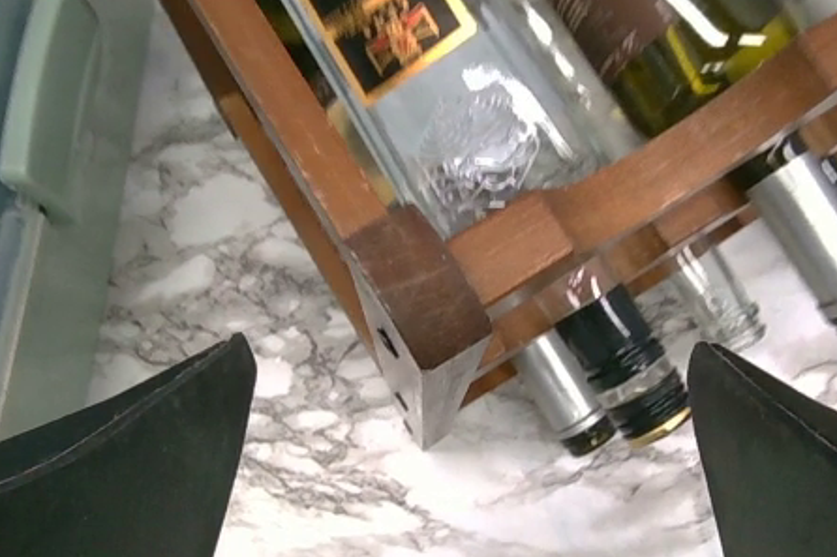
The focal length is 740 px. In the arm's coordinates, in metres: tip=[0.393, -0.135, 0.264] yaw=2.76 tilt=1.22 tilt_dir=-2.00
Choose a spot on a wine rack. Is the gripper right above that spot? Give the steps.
Wine rack: at (273, 126)
Spot straight below the gripper: (470, 359)
Error right in the image ≈ -0.043 m
Error up in the image ≈ 0.048 m
Image right, in the arm's axes = (cos(yaw), sin(yaw)) = (cos(2.76), sin(2.76)) = (-0.928, 0.372)
Image up, in the arm's axes = (-sin(yaw), cos(yaw)) = (-0.372, -0.928)
Move = error right × image right + error up × image up = -0.043 × (-0.928, 0.372) + 0.048 × (-0.372, -0.928) = (0.022, -0.061) m
Target = tip + move = (0.393, -0.135) + (0.022, -0.061) = (0.415, -0.196) m
Length of the move = √(0.022² + (-0.061)²) = 0.065 m
Lined up (within 0.02 m)? 0.065 ≥ 0.02, so no
